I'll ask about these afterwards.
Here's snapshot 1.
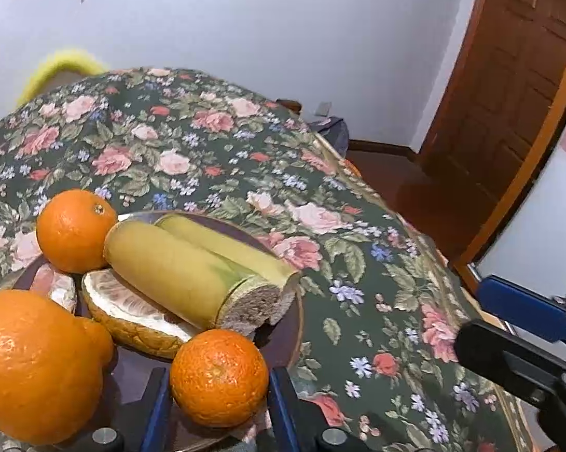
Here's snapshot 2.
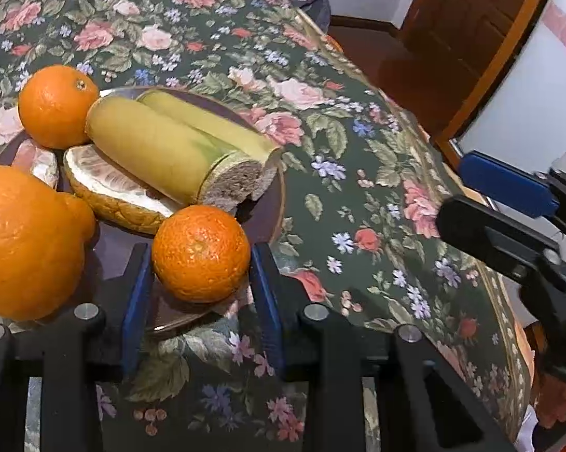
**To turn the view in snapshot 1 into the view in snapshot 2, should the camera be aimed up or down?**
down

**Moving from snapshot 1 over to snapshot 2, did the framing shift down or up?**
down

